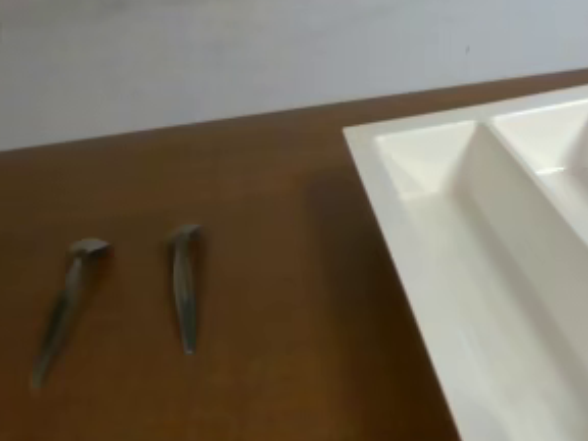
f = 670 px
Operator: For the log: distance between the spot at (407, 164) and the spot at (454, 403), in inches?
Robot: 9.1 inches
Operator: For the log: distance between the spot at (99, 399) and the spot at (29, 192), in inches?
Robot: 10.6 inches
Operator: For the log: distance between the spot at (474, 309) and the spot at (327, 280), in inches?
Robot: 3.5 inches
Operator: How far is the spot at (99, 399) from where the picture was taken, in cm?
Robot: 34.6 centimeters
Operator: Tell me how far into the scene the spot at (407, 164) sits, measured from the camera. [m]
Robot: 0.449 meters
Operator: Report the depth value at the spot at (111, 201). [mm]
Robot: 525 millimeters
